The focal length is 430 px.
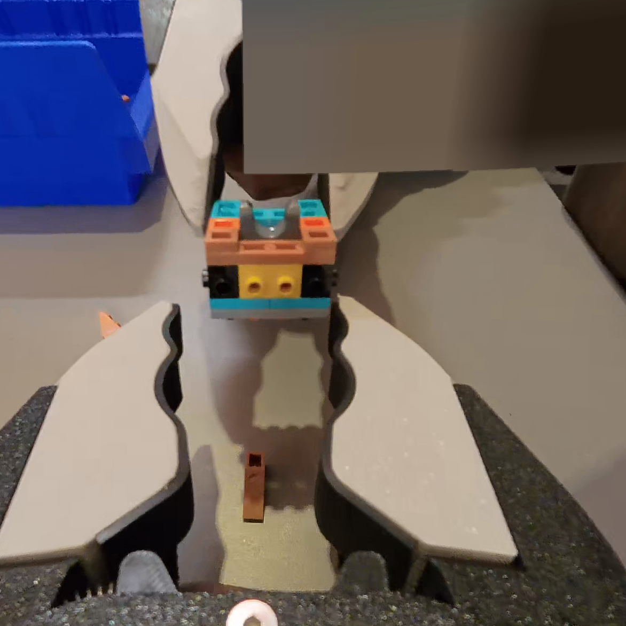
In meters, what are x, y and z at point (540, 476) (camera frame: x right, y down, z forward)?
(0.037, 0.028, 0.077)

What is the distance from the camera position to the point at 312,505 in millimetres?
168

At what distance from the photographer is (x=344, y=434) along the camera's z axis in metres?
0.08

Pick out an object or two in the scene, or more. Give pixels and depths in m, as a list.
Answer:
- model (270, 260): 0.107 m

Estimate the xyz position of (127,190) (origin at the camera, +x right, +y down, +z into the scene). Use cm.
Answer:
(-12.8, -8.2, 28.3)

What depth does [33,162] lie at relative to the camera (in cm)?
25.7

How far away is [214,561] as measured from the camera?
150 mm

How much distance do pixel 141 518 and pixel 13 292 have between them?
227mm

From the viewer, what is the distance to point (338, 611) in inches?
1.96

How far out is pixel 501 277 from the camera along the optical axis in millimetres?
273

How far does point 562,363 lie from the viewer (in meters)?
0.23

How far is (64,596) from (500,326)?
0.23m

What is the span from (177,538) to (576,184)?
0.34 m

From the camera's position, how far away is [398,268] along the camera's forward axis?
272mm
